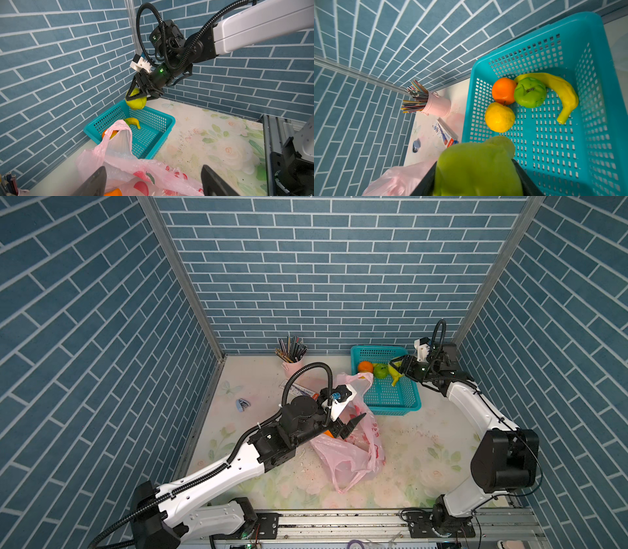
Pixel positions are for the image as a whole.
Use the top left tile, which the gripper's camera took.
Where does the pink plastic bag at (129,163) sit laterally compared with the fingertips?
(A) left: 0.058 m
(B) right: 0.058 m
(A)
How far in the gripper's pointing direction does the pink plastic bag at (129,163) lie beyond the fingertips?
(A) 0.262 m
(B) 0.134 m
(B)
